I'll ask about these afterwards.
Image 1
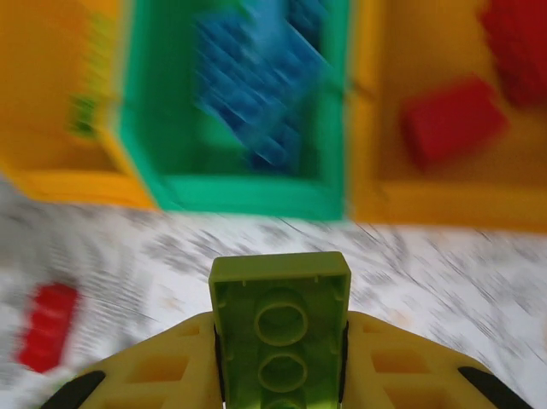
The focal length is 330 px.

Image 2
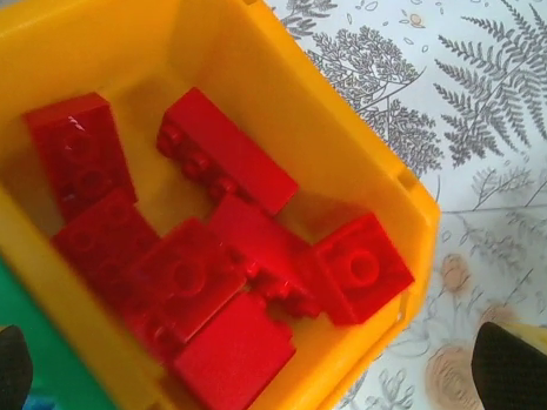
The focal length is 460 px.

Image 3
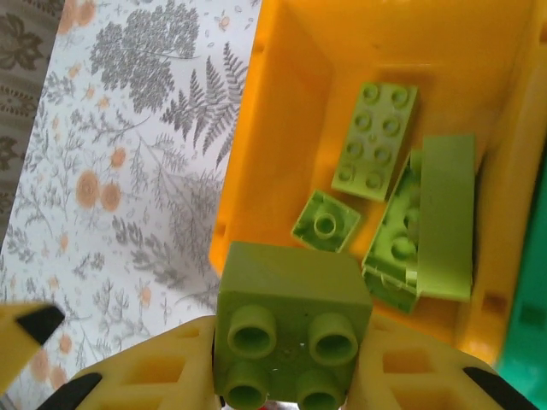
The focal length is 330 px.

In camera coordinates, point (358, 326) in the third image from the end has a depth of 8 cm.
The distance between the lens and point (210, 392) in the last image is 6 cm.
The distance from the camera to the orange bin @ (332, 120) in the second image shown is 16 cm.
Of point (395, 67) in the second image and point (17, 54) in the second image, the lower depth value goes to point (17, 54) in the second image.
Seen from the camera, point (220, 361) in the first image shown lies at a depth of 8 cm.
